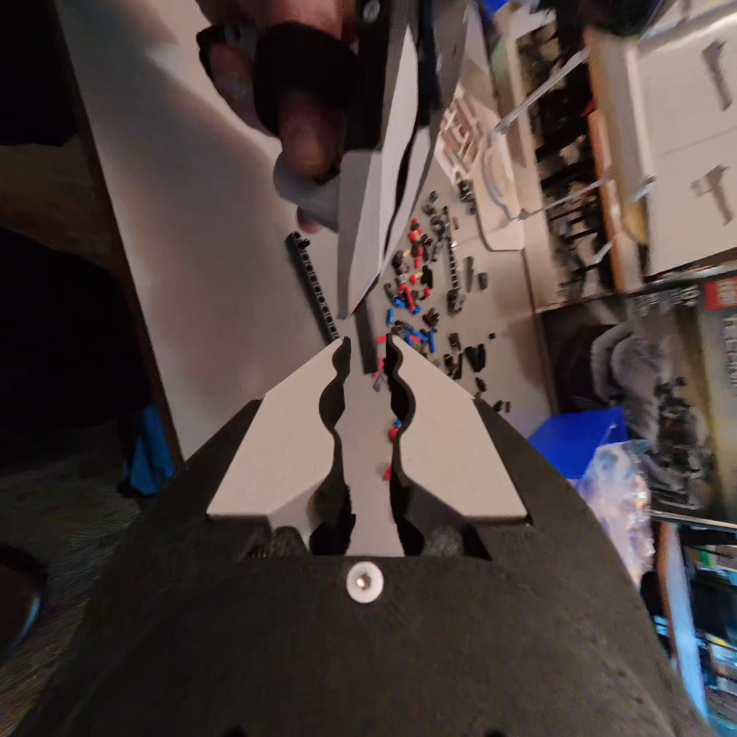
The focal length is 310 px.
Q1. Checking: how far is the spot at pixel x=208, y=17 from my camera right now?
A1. About 5.7 in.

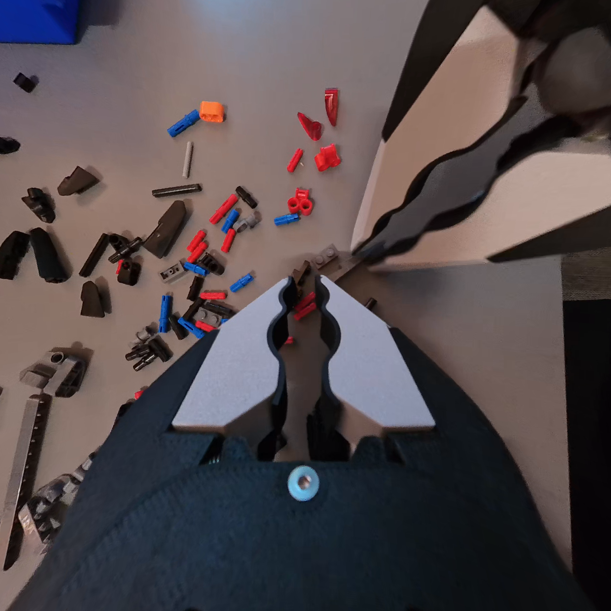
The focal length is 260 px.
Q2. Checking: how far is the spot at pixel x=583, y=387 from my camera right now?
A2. About 10.3 in.

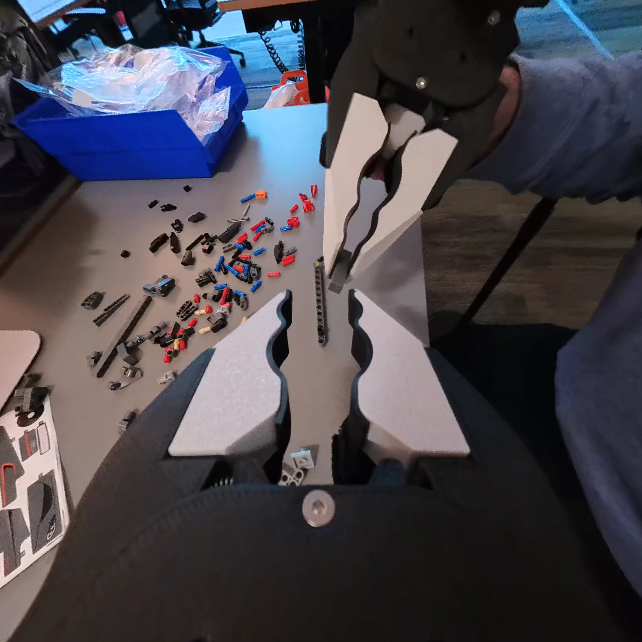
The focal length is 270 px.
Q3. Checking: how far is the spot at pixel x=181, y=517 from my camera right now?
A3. About 1.9 in.

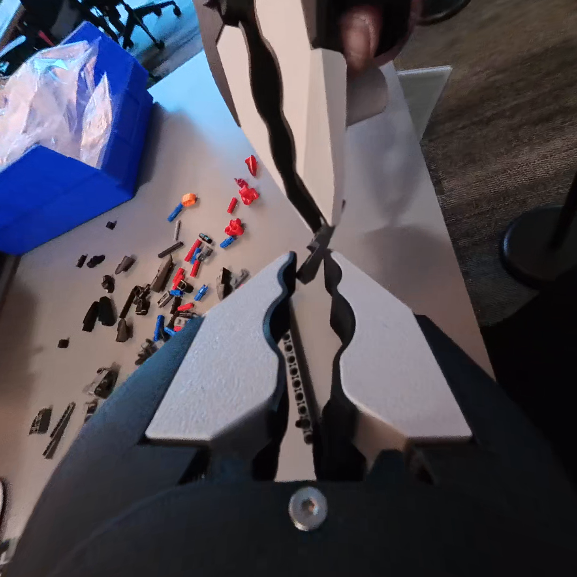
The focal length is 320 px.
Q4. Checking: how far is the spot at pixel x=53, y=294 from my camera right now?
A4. About 16.7 in.

